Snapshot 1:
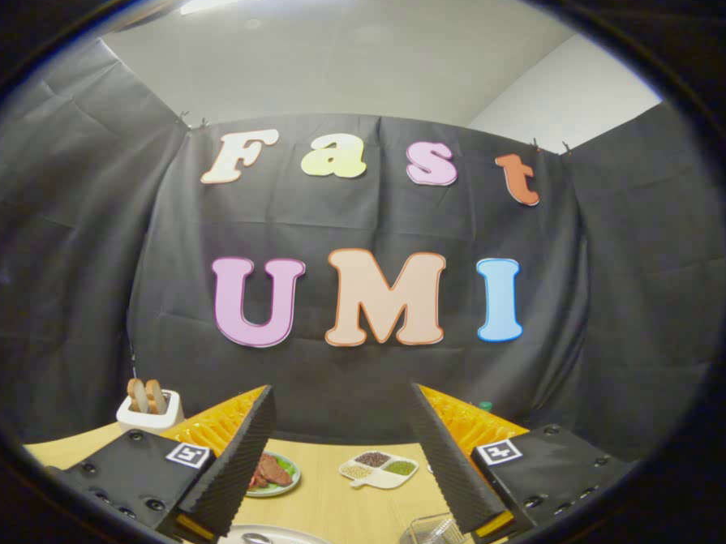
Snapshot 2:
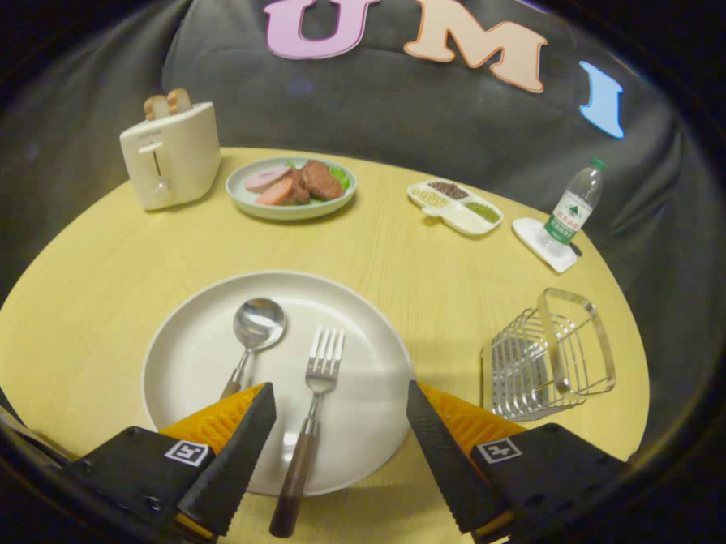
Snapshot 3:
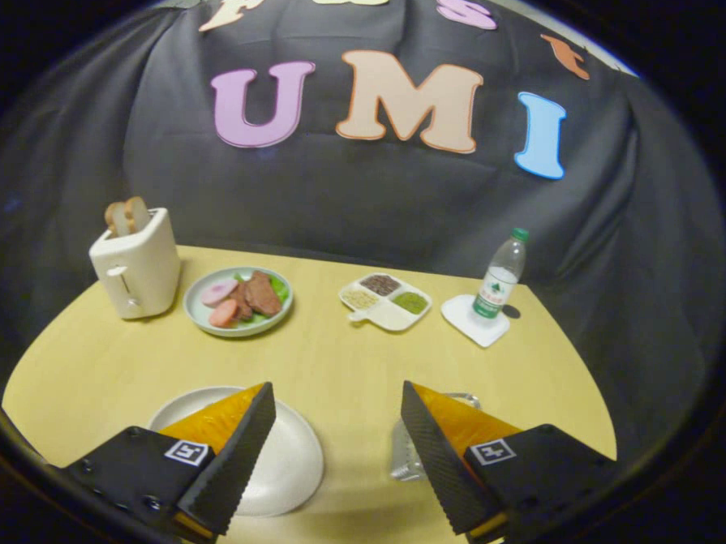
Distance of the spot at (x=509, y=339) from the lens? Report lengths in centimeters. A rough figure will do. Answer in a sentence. The depth of the spot at (x=509, y=339) is 46cm.
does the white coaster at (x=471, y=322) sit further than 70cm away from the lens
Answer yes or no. no
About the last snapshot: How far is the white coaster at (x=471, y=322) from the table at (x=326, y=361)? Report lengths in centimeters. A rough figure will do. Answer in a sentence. The 3D distance between the white coaster at (x=471, y=322) and the table at (x=326, y=361) comes to 30cm.
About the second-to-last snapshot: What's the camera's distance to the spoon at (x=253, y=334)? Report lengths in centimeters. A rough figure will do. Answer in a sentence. From where the picture was taken, the spoon at (x=253, y=334) is about 21cm away.
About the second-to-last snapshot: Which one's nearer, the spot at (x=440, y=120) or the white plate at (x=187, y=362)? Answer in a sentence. Of the spot at (x=440, y=120) and the white plate at (x=187, y=362), nearest the camera position is the white plate at (x=187, y=362).
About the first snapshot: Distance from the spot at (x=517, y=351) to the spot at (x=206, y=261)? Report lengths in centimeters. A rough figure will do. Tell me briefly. Straight-line distance, the spot at (x=206, y=261) to the spot at (x=517, y=351): 105cm.
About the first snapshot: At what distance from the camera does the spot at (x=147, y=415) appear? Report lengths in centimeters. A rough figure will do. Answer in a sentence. Looking through the camera, the spot at (x=147, y=415) is about 30cm away.
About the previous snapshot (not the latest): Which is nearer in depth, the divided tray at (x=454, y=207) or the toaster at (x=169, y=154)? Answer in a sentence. Measured from the camera, the closer of the divided tray at (x=454, y=207) and the toaster at (x=169, y=154) is the toaster.
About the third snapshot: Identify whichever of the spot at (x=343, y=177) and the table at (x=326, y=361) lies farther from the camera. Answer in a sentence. Of the spot at (x=343, y=177) and the table at (x=326, y=361), the one sitting further away is the spot at (x=343, y=177).
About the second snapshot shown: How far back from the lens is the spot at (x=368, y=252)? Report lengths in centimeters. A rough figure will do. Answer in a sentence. The depth at the spot at (x=368, y=252) is 33cm.
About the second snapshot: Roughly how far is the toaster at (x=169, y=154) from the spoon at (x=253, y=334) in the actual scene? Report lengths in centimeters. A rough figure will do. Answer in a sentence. The straight-line distance between the toaster at (x=169, y=154) and the spoon at (x=253, y=334) is 32cm.
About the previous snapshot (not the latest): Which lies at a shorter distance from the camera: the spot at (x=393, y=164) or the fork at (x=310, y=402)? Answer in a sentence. The spot at (x=393, y=164) and the fork at (x=310, y=402) differ in depth, and the closer of them is the fork at (x=310, y=402).
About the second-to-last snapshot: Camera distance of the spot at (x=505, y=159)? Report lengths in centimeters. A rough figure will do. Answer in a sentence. The camera's distance to the spot at (x=505, y=159) comes out to 53cm.
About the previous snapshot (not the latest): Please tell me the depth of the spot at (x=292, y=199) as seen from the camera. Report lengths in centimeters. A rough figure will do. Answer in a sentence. Measured from the camera, the spot at (x=292, y=199) is 36cm away.
